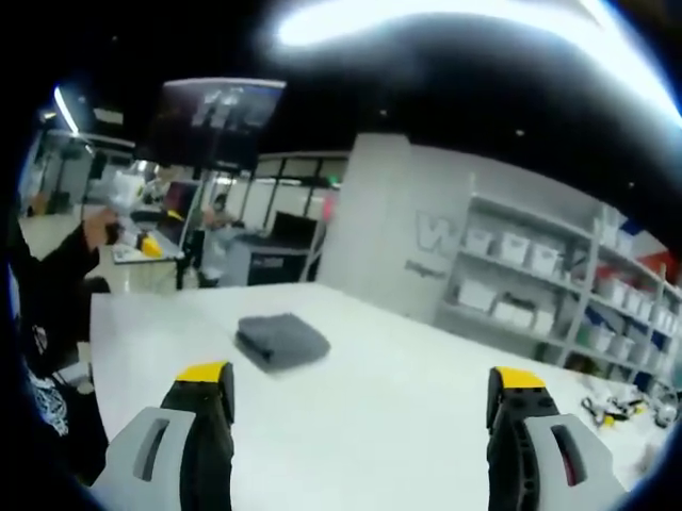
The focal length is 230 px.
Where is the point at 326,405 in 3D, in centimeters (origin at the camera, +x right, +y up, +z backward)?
(-5.7, -27.5, -38.3)

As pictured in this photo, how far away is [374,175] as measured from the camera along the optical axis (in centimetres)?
352.8

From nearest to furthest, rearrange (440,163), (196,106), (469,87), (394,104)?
(196,106)
(469,87)
(394,104)
(440,163)

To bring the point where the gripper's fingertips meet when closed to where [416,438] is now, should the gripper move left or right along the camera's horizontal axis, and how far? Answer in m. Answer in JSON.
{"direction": "right", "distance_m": 0.104}

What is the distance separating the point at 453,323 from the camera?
2.99 meters

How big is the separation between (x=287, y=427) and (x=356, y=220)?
3.52 metres

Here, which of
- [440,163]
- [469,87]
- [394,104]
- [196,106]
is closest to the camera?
[196,106]

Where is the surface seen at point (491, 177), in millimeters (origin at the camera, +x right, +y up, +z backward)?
(2107, 1372, -2833)

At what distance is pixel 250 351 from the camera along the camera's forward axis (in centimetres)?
48.0

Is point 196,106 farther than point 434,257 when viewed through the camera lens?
No

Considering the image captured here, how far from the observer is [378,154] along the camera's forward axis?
3.49 m

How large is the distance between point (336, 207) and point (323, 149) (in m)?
1.30

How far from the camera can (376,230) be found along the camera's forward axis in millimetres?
3546

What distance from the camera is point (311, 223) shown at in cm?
387.9

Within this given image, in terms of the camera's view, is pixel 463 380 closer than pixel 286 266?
Yes

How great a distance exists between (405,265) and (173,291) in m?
3.13

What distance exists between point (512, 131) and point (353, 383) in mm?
3613

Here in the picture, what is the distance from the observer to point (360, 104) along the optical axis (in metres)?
2.88

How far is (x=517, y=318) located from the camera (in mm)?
2109

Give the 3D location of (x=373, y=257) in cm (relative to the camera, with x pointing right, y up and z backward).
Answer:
(28.9, 14.0, -357.2)

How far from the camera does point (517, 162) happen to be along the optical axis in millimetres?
2540

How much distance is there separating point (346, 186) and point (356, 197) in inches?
11.05

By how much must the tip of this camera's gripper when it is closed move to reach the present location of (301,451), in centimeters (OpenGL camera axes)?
(-9.4, -22.8, -12.2)

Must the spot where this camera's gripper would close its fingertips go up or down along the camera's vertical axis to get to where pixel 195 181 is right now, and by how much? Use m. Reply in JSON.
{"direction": "up", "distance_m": 0.344}

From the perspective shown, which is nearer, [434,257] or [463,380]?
[463,380]

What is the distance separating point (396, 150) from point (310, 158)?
6.169 ft

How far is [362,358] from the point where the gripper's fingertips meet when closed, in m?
0.53
